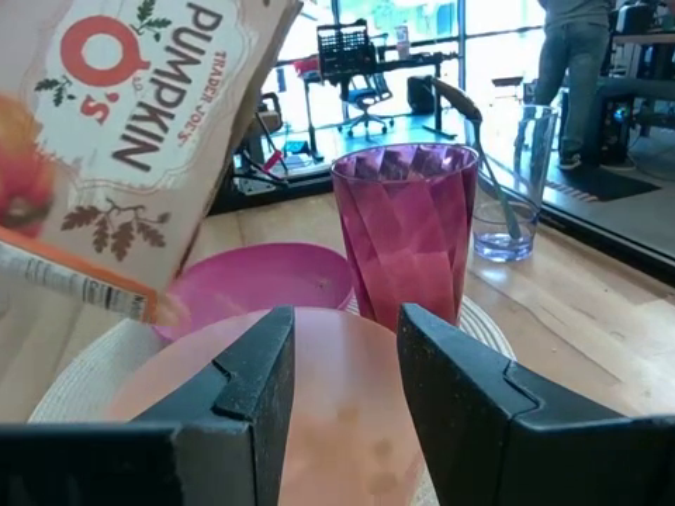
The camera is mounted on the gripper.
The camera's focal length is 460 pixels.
Depth estimate for point (438, 153), please. Say it as you would aloud.
thirty-one centimetres
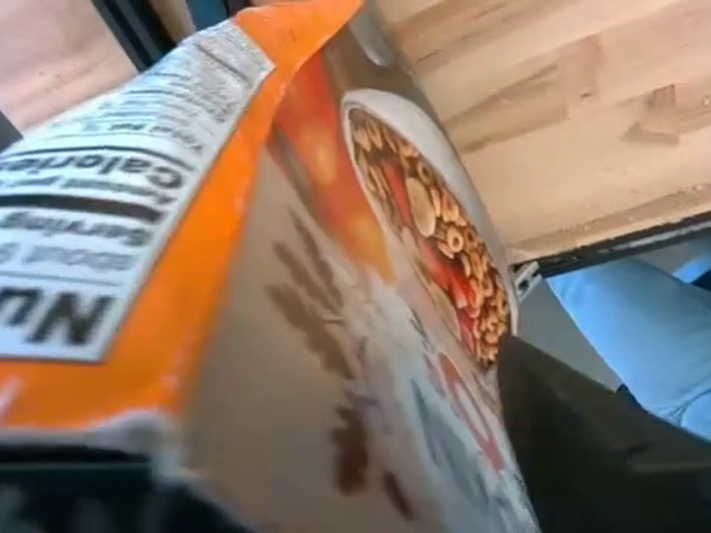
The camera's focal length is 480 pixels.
Depth estimate for point (611, 419), please. Say it as you would aloud.
seven centimetres
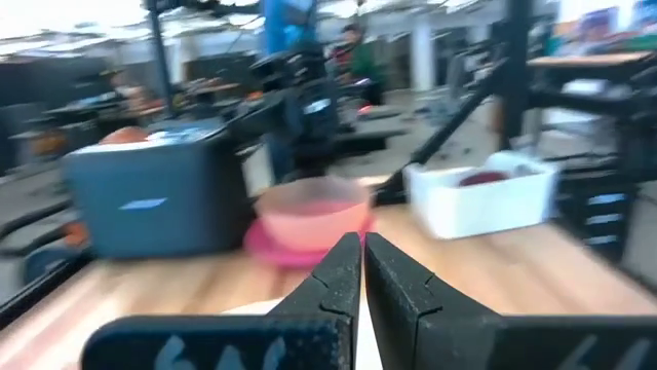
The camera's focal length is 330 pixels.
Depth estimate for point (452, 292), please. Say it as you would aloud.
seven centimetres
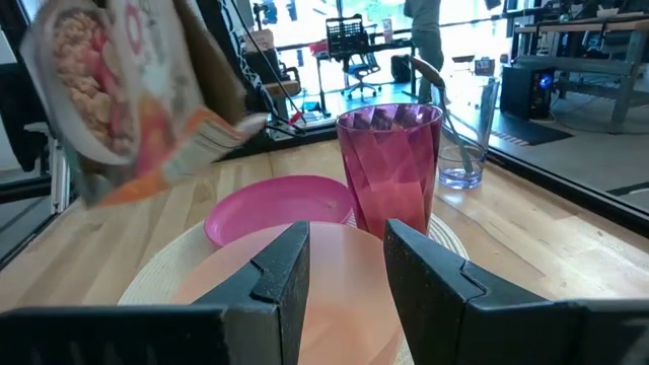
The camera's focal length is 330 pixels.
Depth estimate for point (178, 189), please. Say it as you would aloud.
sixty-one centimetres
